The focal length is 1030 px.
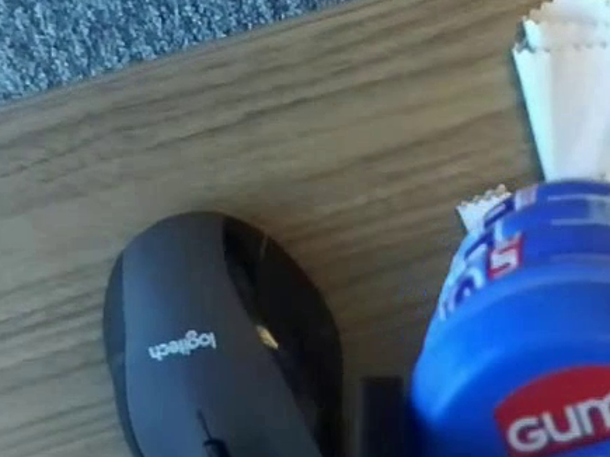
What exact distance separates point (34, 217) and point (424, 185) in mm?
121

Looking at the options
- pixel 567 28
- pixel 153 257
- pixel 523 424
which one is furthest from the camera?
pixel 153 257

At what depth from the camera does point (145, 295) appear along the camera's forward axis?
302 millimetres

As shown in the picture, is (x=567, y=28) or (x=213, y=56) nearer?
(x=567, y=28)

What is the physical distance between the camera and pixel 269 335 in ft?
0.945

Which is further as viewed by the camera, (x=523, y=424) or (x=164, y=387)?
(x=164, y=387)

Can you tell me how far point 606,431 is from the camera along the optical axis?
0.136 meters

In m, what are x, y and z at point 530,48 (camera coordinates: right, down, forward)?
(0.063, -0.050, 0.288)

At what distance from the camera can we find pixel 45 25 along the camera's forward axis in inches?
42.86

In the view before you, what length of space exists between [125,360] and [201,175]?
5.9 centimetres

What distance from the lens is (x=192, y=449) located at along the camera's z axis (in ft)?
0.981

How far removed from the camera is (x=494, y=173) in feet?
0.981

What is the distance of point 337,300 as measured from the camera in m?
0.315

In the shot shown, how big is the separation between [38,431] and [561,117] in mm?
196

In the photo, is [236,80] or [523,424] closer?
[523,424]

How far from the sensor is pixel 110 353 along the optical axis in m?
0.315

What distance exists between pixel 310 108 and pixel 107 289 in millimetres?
86

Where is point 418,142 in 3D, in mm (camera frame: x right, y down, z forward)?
(33, -25, 301)

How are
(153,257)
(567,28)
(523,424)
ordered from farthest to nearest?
(153,257) → (567,28) → (523,424)

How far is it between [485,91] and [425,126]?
0.78 inches

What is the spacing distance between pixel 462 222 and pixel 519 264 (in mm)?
146

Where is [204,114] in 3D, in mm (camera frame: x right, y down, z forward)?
(-29, -33, 310)

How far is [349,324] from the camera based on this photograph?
12.44 inches
